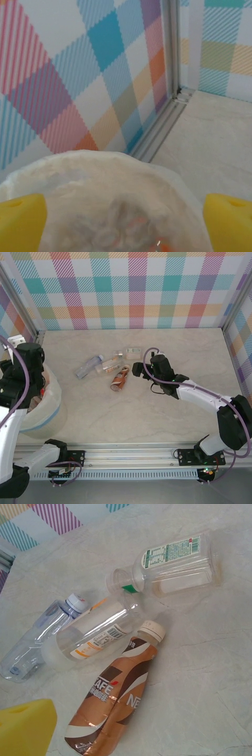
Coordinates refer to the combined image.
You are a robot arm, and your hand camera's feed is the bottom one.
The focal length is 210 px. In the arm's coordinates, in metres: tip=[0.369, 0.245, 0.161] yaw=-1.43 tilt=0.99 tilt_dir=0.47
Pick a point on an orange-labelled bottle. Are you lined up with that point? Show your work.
Orange-labelled bottle: pixel (94, 638)
Going straight down, the gripper lands at: (220, 720)
Gap right in the image ≈ -0.142 m
Gap up in the image ≈ 0.103 m
Image right, in the arm's axes = (cos(yaw), sin(yaw)) = (cos(-1.43), sin(-1.43)) = (0.140, -0.990)
Image up, in the arm's axes = (-sin(yaw), cos(yaw)) = (0.990, 0.140)
Move = gap right × image right + gap up × image up = -0.142 × (0.140, -0.990) + 0.103 × (0.990, 0.140) = (0.082, 0.155) m
New position = tip + move = (0.369, 0.245) + (0.082, 0.155) = (0.451, 0.400) m
Distance to move = √(0.082² + 0.155²) = 0.175 m
Lined up (within 0.02 m)? 0.175 ≥ 0.02, so no
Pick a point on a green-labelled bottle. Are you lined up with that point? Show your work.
Green-labelled bottle: pixel (170, 566)
Going straight down, the gripper lands at: (220, 720)
Gap right in the image ≈ -0.024 m
Gap up in the image ≈ 0.166 m
Image right, in the arm's axes = (cos(yaw), sin(yaw)) = (cos(-1.43), sin(-1.43)) = (0.140, -0.990)
Image up, in the arm's axes = (-sin(yaw), cos(yaw)) = (0.990, 0.140)
Move = gap right × image right + gap up × image up = -0.024 × (0.140, -0.990) + 0.166 × (0.990, 0.140) = (0.161, 0.047) m
New position = tip + move = (0.369, 0.245) + (0.161, 0.047) = (0.530, 0.292) m
Distance to move = √(0.161² + 0.047²) = 0.168 m
Lined up (within 0.02 m)? 0.168 ≥ 0.02, so no
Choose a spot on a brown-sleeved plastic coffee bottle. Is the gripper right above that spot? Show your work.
Brown-sleeved plastic coffee bottle: pixel (115, 698)
Going straight down, the gripper lands at: (220, 720)
Gap right in the image ≈ -0.099 m
Gap up in the image ≈ 0.023 m
Image right, in the arm's axes = (cos(yaw), sin(yaw)) = (cos(-1.43), sin(-1.43)) = (0.140, -0.990)
Image up, in the arm's axes = (-sin(yaw), cos(yaw)) = (0.990, 0.140)
Move = gap right × image right + gap up × image up = -0.099 × (0.140, -0.990) + 0.023 × (0.990, 0.140) = (0.009, 0.101) m
New position = tip + move = (0.369, 0.245) + (0.009, 0.101) = (0.378, 0.346) m
Distance to move = √(0.009² + 0.101²) = 0.101 m
Lined up (within 0.02 m)? 0.101 ≥ 0.02, so no
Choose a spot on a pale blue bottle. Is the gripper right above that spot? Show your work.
Pale blue bottle: pixel (34, 646)
Going straight down, the gripper lands at: (220, 720)
Gap right in the image ≈ -0.272 m
Gap up in the image ≈ 0.116 m
Image right, in the arm's axes = (cos(yaw), sin(yaw)) = (cos(-1.43), sin(-1.43)) = (0.140, -0.990)
Image up, in the arm's axes = (-sin(yaw), cos(yaw)) = (0.990, 0.140)
Move = gap right × image right + gap up × image up = -0.272 × (0.140, -0.990) + 0.116 × (0.990, 0.140) = (0.077, 0.286) m
New position = tip + move = (0.369, 0.245) + (0.077, 0.286) = (0.446, 0.531) m
Distance to move = √(0.077² + 0.286²) = 0.296 m
Lined up (within 0.02 m)? 0.296 ≥ 0.02, so no
